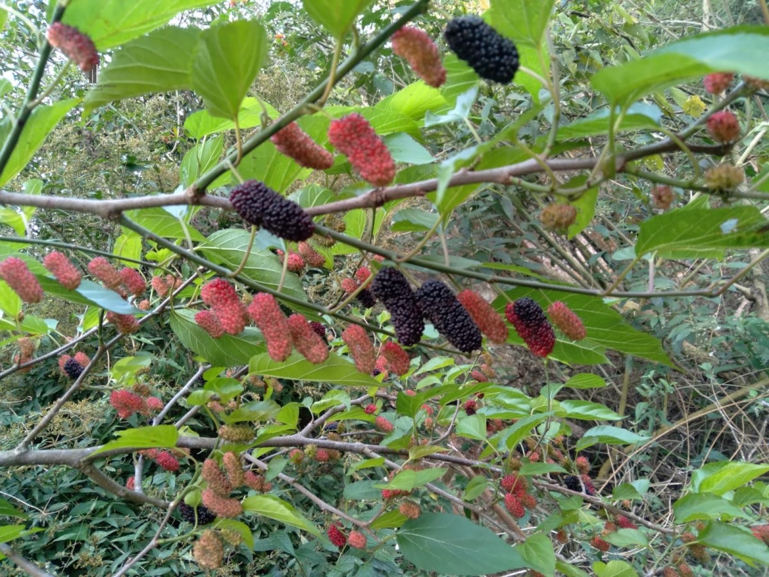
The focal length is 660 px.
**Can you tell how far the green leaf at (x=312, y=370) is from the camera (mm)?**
227 mm from the camera.

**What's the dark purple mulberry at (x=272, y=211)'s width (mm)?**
Best guess: 10 mm.

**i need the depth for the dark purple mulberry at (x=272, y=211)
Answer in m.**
Maybe 0.172 m.

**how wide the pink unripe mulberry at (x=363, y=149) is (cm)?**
Around 0.9 cm, I'd say.

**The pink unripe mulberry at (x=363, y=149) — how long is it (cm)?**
2.0 cm or so.

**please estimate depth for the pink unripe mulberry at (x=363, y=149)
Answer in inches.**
Its depth is about 6.3 in.

